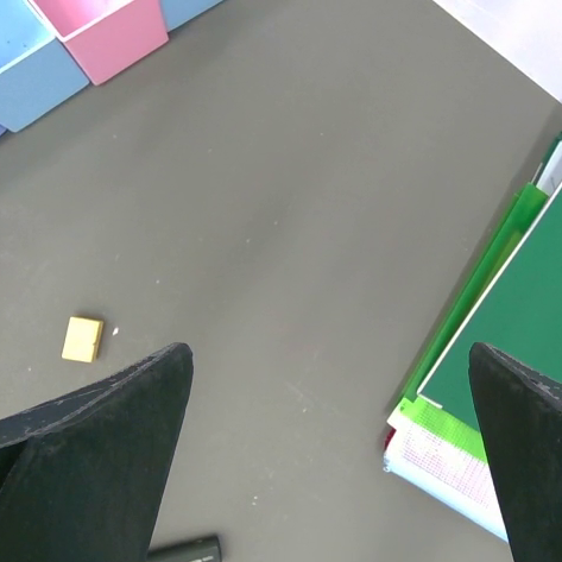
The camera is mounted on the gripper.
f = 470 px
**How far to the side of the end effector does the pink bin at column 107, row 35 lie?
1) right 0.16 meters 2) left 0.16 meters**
2

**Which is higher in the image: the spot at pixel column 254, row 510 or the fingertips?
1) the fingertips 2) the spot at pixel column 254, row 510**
1

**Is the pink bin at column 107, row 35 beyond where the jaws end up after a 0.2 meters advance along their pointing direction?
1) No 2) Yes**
2

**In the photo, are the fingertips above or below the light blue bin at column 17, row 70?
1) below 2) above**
1

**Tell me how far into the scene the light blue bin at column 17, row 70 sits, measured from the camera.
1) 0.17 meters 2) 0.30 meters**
2

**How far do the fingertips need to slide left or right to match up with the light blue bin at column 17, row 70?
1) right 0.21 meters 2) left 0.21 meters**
2

